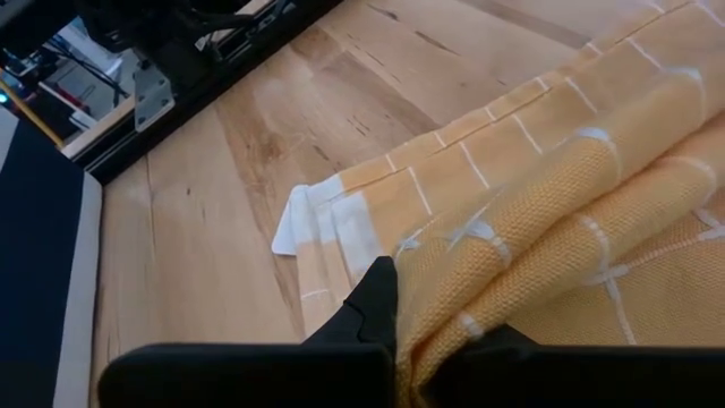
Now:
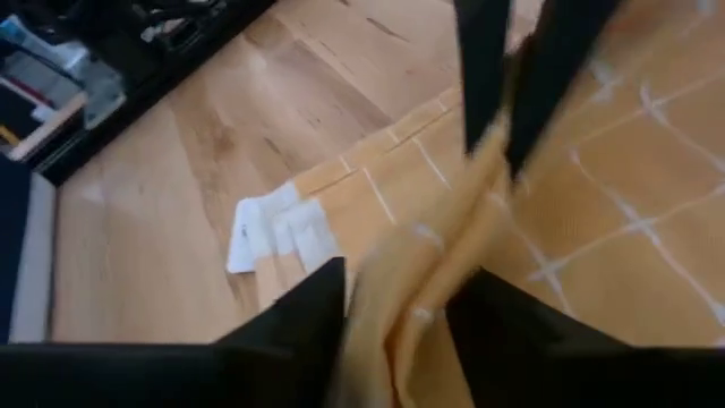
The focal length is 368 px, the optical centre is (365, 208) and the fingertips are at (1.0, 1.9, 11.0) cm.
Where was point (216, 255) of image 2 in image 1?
[263, 255]
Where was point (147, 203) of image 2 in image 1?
[194, 203]
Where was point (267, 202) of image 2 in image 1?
[313, 191]
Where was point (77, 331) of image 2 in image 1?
[124, 320]
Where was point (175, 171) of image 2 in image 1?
[221, 174]
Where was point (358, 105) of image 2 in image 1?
[409, 116]
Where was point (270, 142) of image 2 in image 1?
[318, 149]
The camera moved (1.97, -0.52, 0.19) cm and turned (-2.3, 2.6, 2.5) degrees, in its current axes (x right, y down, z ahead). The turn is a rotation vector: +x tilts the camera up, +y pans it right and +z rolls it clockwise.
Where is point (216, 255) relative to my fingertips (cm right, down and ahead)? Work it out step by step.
Match in image 1: (263, 255)
Lens distortion: small
Without the rotation = (263, 255) rotated by (2.3, -2.6, -2.5) degrees = (247, 245)
Disparity in x = 247 - 216 = 31 px
Pixels from centre = 247 - 365 = -118 px
Depth = (focal length * move right - pixels from centre * move ahead) / disparity = (368 * 1.97 - (-118) * 0.19) / 31 = (724.96 - (-22.42)) / 31 = 747.38 / 31 = 24.1 cm
Right of the camera = (x - centre x) * depth / focal length = (216 - 365) * 24.1 / 368 = -9.8 cm
Down from the camera = (y - centre y) * depth / focal length = (255 - 208) * 24.1 / 368 = 3.1 cm
Offset = (right, down, depth) - fingertips = (-9.8, 3.1, 24.1) - (1.0, 1.9, 11.0) = (-10.8, 1.2, 13.1) cm
Is that point where the fingertips would close? no
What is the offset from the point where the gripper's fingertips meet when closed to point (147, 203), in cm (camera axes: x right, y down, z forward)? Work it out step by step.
Match in image 1: (194, 203)
Lens distortion: small
Without the rotation = (194, 203) rotated by (2.3, -2.6, -2.5) degrees = (173, 196)
Disparity in x = 173 - 147 = 26 px
Pixels from centre = 173 - 365 = -192 px
Depth = (focal length * move right - pixels from centre * move ahead) / disparity = (368 * 1.97 - (-192) * 0.19) / 26 = (724.96 - (-36.48)) / 26 = 761.44 / 26 = 29.3 cm
Right of the camera = (x - centre x) * depth / focal length = (147 - 365) * 29.3 / 368 = -17.4 cm
Down from the camera = (y - centre y) * depth / focal length = (203 - 208) * 29.3 / 368 = -0.4 cm
Offset = (right, down, depth) - fingertips = (-17.4, -0.4, 29.3) - (1.0, 1.9, 11.0) = (-18.4, -2.3, 18.3) cm
Is that point where the fingertips would close? no
